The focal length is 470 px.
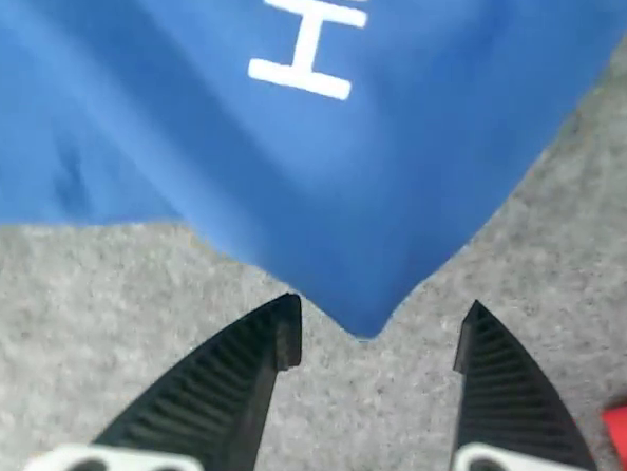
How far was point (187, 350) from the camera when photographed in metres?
0.177

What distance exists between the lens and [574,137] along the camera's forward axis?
0.420 feet

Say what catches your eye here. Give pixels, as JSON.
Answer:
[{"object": "blue shirt", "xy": [366, 316]}]

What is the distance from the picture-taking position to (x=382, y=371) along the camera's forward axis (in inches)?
6.89

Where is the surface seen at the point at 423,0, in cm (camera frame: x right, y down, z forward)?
(2.7, -5.7, 11.4)

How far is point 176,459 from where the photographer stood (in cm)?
7.5

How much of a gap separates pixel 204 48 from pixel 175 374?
0.080 metres

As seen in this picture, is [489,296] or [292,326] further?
[489,296]

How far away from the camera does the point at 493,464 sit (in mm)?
74

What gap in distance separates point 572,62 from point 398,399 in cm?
12.8

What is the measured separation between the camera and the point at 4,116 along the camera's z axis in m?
0.136

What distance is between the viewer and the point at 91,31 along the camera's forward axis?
12.0cm

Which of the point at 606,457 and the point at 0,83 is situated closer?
the point at 0,83

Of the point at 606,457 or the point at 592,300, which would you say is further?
the point at 606,457

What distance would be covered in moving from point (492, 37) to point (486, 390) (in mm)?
83

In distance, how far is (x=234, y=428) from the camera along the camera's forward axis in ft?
0.285

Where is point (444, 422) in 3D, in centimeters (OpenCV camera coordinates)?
(5.1, 7.3, 18.5)
